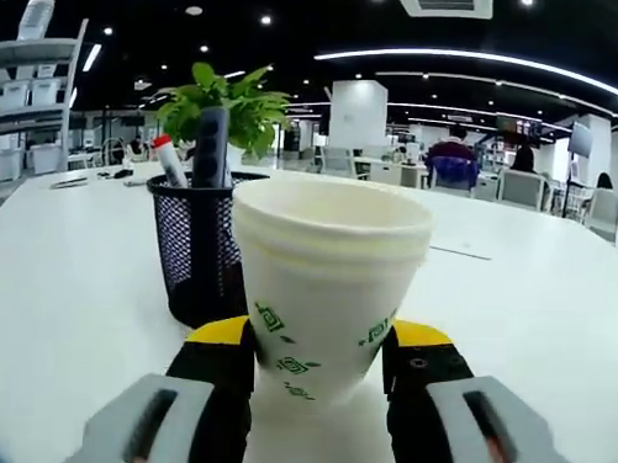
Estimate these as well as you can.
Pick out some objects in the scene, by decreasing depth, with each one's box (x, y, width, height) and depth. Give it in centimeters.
- white office chair: [321, 147, 48, 33]; 332.7 cm
- blue office chair: [431, 156, 49, 41]; 211.6 cm
- white office chair: [497, 169, 48, 43]; 180.7 cm
- green potted plant: [157, 63, 132, 98]; 62.2 cm
- black remote control: [192, 107, 36, 81]; 17.9 cm
- black mesh pen holder: [147, 176, 100, 153]; 14.4 cm

